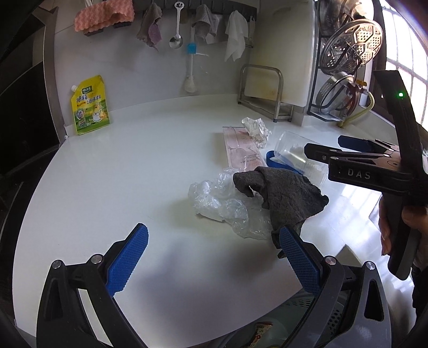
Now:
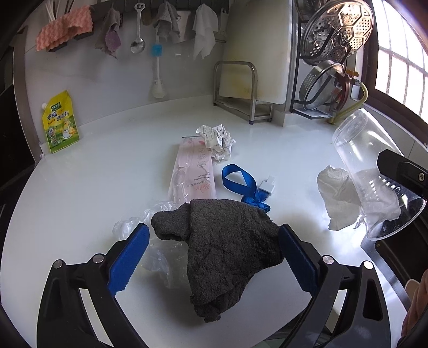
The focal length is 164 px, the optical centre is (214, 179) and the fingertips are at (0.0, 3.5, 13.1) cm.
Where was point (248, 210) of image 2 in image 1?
[297, 175]
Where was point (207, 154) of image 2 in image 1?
[249, 140]
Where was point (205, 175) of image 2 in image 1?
[255, 155]
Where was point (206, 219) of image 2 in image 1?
[275, 177]
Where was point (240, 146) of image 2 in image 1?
[271, 138]
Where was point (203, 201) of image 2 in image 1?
[267, 167]
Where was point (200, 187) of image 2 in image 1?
[252, 164]
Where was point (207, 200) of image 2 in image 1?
[269, 167]
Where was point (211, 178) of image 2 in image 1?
[261, 157]
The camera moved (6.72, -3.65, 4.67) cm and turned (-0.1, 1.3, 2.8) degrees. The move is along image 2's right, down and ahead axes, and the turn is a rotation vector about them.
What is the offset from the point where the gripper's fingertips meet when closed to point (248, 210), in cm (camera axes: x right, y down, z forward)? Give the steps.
Same point in image 1: (297, 175)
Lens distortion: too large to triangulate
Depth ≈ 13.9 cm
Right of the camera = (x - centre x) · depth / focal length = (248 - 214) · 13.9 / 164 = 2.9 cm
Down from the camera = (y - centre y) · depth / focal length = (210 - 179) · 13.9 / 164 = 2.6 cm
Offset = (right, down, depth) - fingertips = (2.9, 2.6, 13.9) - (0.0, 3.5, 13.1) = (2.9, -0.9, 0.8) cm
Between the fingers? maybe
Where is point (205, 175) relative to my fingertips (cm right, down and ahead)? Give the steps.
Same point in image 1: (255, 155)
Lens distortion: small
With the camera's turn undone = (255, 155) rotated by (0.1, -1.3, -2.8) degrees = (250, 153)
Parallax in x = 250 - 205 = 45 px
Pixels from centre = 250 - 214 = 36 px
Depth = (focal length · move right - pixels from centre · move ahead) / parallax = (164 · 6.72 - 36 · 4.67) / 45 = (1102.08 - 168.12) / 45 = 933.96 / 45 = 20.8 cm
Right of the camera = (x - centre x) · depth / focal length = (205 - 214) · 20.8 / 164 = -1.1 cm
Down from the camera = (y - centre y) · depth / focal length = (175 - 179) · 20.8 / 164 = -0.5 cm
Offset = (right, down, depth) - fingertips = (-1.1, -0.5, 20.8) - (0.0, 3.5, 13.1) = (-1.1, -4.0, 7.7) cm
Between the fingers? no
